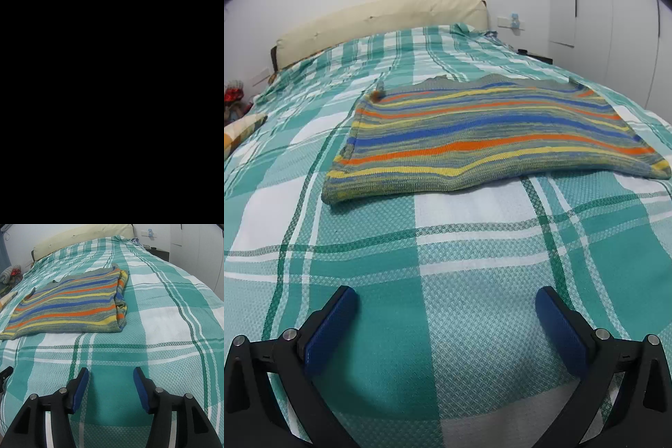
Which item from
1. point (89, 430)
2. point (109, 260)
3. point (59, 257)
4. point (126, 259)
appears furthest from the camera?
point (59, 257)

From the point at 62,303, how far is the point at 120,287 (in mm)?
135

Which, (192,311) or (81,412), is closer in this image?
(81,412)

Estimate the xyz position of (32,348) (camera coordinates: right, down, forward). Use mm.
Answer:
(-144, 20, 152)

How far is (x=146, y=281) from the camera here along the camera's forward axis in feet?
0.787

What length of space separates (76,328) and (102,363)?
76 millimetres

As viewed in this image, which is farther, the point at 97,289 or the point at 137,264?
the point at 137,264

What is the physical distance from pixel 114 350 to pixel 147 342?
0.044 metres

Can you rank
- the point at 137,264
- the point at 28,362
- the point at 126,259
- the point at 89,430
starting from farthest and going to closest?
the point at 126,259 > the point at 137,264 > the point at 28,362 > the point at 89,430

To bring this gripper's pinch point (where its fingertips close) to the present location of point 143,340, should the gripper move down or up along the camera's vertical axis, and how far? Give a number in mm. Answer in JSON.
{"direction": "up", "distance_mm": 39}

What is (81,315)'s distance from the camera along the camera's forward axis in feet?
0.609

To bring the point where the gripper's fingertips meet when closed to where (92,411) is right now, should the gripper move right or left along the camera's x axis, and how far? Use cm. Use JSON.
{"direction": "left", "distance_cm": 1.9}

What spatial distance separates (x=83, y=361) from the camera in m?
0.127

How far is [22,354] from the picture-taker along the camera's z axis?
14.6cm

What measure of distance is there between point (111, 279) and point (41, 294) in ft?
0.895

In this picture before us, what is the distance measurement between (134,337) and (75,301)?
15.7 centimetres

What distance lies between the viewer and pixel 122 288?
0.220 m

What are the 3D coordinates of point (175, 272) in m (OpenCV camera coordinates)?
(0.217, -0.220, 0.266)

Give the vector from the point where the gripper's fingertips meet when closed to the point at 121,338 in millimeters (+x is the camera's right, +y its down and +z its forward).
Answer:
(14, -41, 16)

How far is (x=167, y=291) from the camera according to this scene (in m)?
0.201

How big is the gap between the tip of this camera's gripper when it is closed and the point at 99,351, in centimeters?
3.0

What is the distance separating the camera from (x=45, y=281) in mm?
435

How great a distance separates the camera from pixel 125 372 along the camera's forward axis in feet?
0.371

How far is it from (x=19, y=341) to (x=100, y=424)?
0.749 feet

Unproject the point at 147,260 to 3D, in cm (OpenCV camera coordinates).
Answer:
(16.8, -36.4, 39.6)

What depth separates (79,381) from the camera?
8.5 centimetres
